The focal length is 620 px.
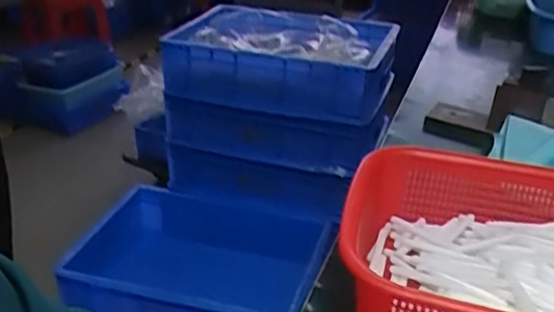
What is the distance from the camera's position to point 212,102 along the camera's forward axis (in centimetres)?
114.5

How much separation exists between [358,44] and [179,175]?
1.426 ft

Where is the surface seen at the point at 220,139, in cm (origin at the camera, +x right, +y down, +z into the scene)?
(-10.5, -3.0, 117.1)

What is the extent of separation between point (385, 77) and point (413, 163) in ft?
2.101

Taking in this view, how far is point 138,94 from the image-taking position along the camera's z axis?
1.859 meters

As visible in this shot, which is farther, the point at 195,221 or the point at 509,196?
the point at 195,221

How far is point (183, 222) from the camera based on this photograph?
1.243m

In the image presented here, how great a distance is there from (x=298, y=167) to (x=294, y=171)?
0.013m

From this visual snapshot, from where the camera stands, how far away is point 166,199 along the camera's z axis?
4.084 ft

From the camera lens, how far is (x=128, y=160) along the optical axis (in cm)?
194.4

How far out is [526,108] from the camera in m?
0.702

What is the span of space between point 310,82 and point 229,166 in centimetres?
24.8

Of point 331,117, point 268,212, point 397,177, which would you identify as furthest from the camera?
point 268,212

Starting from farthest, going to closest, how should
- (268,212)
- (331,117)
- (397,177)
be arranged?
(268,212), (331,117), (397,177)

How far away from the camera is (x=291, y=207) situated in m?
1.199

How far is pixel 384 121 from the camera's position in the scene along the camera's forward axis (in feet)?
4.465

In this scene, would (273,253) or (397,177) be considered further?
(273,253)

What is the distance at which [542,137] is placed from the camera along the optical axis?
703mm

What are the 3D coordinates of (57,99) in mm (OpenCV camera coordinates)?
(-789, -204, 2233)

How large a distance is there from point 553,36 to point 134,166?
1.298m

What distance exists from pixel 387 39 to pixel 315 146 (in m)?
0.256

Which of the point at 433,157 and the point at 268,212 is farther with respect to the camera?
the point at 268,212

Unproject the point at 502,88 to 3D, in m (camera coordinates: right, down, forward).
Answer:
(0.256, -0.076, 0.715)
